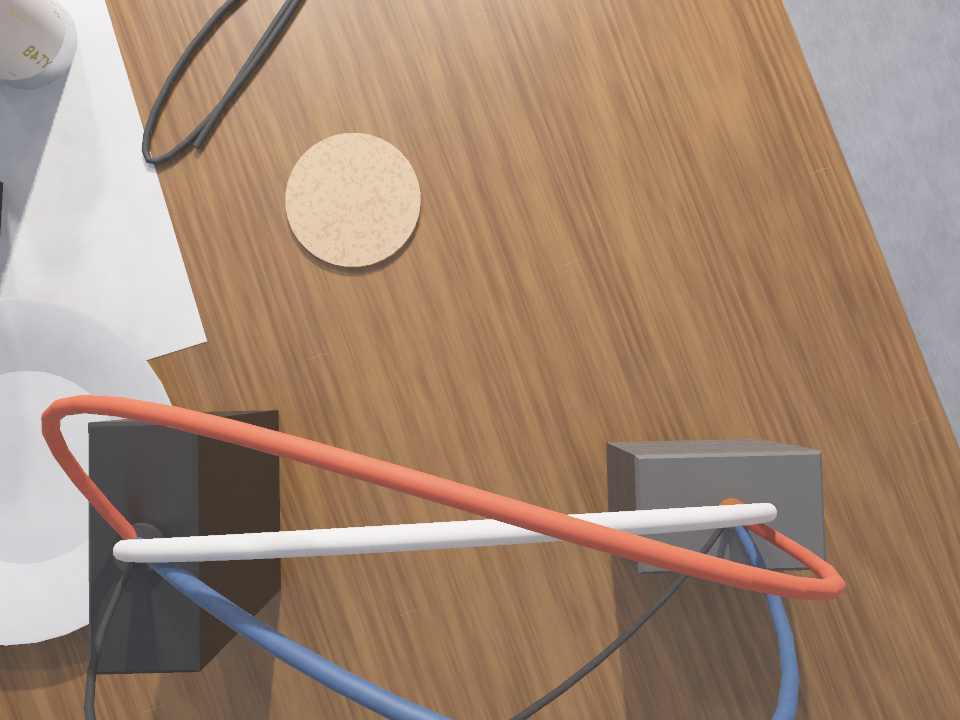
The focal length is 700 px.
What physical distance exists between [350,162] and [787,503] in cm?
35.0

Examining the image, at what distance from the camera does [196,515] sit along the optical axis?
336 mm

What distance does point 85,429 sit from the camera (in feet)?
1.548

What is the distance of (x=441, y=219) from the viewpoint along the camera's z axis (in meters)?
0.482

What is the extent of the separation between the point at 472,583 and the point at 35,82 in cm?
45.4

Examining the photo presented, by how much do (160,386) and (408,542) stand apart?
12.02 inches

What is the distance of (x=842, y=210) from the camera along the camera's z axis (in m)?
0.482

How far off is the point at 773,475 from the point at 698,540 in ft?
0.181

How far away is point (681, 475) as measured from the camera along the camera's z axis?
0.385 meters

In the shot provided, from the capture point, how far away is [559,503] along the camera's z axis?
0.475m

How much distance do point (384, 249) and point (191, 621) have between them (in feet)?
0.844

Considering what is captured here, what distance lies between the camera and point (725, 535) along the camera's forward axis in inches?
15.13

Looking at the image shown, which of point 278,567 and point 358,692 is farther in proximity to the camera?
point 278,567

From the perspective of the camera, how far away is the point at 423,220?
482 millimetres

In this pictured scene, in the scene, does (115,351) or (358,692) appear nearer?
(358,692)

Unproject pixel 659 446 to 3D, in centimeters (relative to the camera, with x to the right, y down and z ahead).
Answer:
(11.2, 5.4, 43.5)

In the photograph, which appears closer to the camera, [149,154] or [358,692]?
[358,692]

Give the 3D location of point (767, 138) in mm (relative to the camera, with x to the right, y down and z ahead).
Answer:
(200, -154, 484)

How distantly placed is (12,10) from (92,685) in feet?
1.290

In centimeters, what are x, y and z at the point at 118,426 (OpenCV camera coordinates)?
(-17.4, 3.2, 33.6)

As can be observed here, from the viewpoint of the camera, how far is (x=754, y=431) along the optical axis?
476 millimetres
